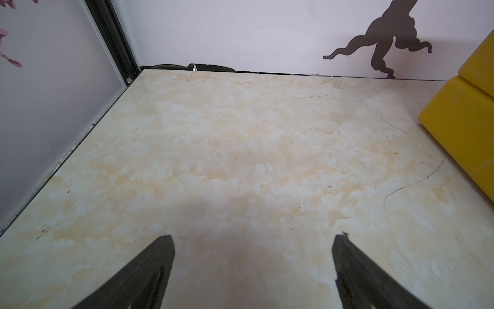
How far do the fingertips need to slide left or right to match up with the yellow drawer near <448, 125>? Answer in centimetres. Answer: 28.2 centimetres to the right.
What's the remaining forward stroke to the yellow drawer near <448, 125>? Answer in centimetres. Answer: 16.9 centimetres.
